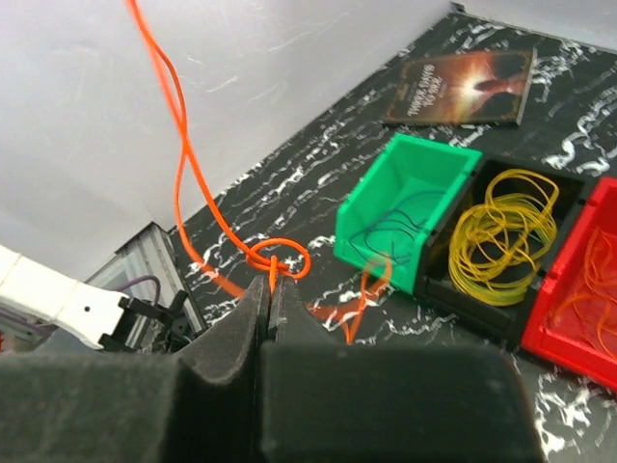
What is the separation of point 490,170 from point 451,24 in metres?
0.451

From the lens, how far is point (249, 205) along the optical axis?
2.405 ft

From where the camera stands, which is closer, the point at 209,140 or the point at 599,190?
the point at 599,190

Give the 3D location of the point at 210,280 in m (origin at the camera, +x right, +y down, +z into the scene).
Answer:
(-0.158, 0.078, 0.667)

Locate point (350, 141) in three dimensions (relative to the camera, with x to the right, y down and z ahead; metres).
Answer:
(0.071, -0.155, 0.724)

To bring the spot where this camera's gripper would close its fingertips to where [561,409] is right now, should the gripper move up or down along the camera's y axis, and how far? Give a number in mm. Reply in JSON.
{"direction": "down", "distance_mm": 146}

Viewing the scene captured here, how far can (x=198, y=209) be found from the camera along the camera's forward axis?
2.588ft

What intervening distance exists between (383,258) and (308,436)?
486 millimetres

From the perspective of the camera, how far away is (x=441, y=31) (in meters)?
0.802

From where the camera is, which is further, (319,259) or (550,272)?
(319,259)

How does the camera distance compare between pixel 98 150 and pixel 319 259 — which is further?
pixel 98 150

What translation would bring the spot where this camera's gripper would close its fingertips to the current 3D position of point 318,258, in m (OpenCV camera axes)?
(0.027, 0.019, 0.457)

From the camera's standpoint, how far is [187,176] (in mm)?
782

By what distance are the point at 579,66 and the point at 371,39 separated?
0.361 meters

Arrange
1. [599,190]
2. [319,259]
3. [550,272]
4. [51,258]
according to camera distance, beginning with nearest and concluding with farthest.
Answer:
[550,272], [599,190], [319,259], [51,258]

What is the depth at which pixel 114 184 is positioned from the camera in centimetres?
72.5

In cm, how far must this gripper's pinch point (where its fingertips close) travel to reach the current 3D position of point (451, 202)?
37.2

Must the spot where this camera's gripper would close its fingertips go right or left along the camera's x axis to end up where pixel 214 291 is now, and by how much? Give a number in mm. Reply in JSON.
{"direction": "left", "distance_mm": 135}

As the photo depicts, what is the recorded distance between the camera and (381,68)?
811mm

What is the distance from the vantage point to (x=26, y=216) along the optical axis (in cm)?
67.7

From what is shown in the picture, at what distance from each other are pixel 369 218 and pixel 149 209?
44.2cm

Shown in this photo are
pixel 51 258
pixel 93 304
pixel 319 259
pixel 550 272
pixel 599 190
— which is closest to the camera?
pixel 550 272

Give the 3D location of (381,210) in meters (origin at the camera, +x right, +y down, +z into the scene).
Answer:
(0.101, -0.029, 0.586)

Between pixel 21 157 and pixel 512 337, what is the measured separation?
710mm

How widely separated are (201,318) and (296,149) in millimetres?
345

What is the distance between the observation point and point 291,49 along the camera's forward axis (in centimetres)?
74.5

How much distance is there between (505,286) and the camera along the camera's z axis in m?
0.467
